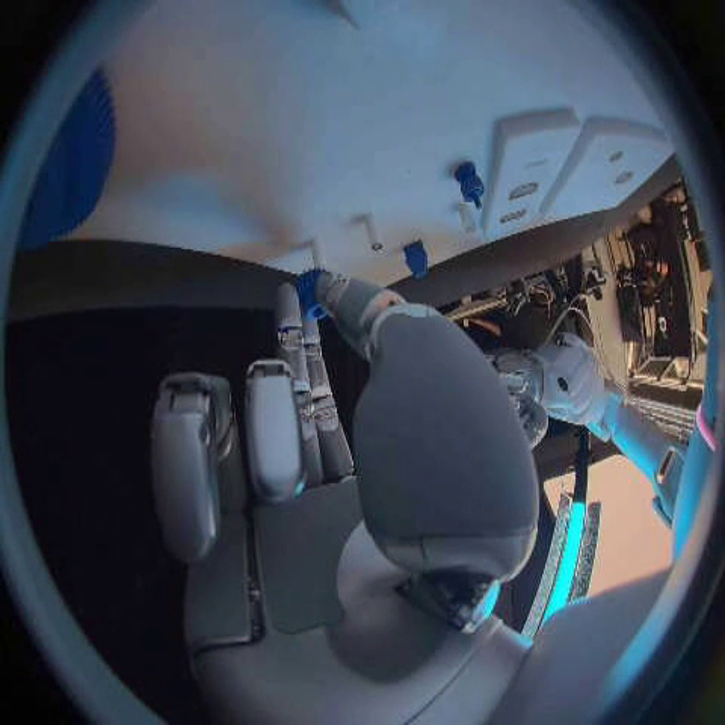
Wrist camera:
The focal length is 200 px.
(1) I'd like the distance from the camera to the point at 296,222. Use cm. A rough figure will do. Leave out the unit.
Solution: 11
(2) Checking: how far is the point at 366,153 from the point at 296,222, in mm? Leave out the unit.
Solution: 53
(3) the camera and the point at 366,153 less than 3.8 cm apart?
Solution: No
